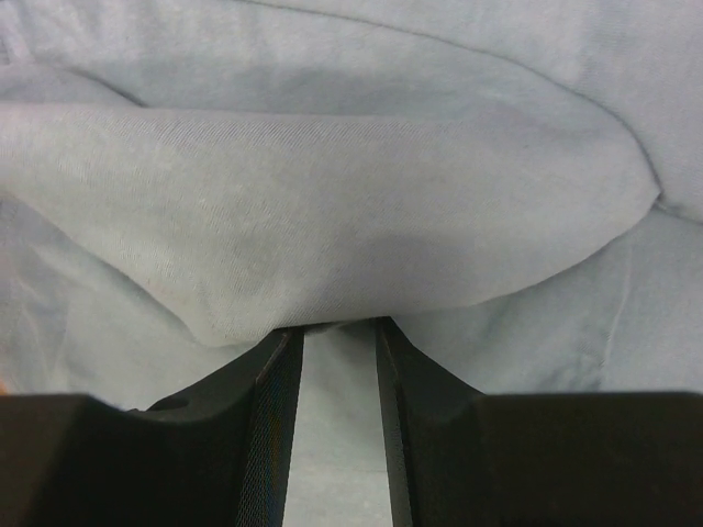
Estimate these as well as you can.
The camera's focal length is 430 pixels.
Prompt: Is it the spot at pixel (550,226) or the spot at pixel (103,272) that's farther from the camera?
Response: For the spot at pixel (550,226) versus the spot at pixel (103,272), the deeper object is the spot at pixel (103,272).

Prompt: distance from the spot at pixel (550,226) to the spot at pixel (271,473)? In millimetres, please.
Response: The distance from the spot at pixel (550,226) to the spot at pixel (271,473) is 91 millimeters.

Prompt: Distance of the spot at pixel (103,272) relative to the spot at pixel (84,156)? In millimetres, please.
Response: In the real scene, the spot at pixel (84,156) and the spot at pixel (103,272) are separated by 68 millimeters, point to point.

Prompt: From this vantage point, how far off is the spot at pixel (382,355)? In millimetres, please.
Response: The z-distance from the camera to the spot at pixel (382,355) is 116 millimeters.

Prompt: Find the depth of the spot at pixel (358,272). In millimetres, please.
Response: In this image, the depth of the spot at pixel (358,272) is roughly 123 millimeters.

Prompt: Guess how far the spot at pixel (580,156) is from the lens. In millimetres, please.
Response: The image puts the spot at pixel (580,156) at a depth of 107 millimeters.

Prompt: Work out how much farther the spot at pixel (84,156) lies from the camera than the spot at pixel (271,473) does. In millimetres, please.
Response: From the viewpoint, the spot at pixel (84,156) is farther than the spot at pixel (271,473) by approximately 29 millimeters.

Prompt: How much distance lies between the spot at pixel (580,156) and the spot at pixel (358,272), point to point? In millimetres, please.
Response: The estimated distance from the spot at pixel (358,272) to the spot at pixel (580,156) is 65 millimeters.

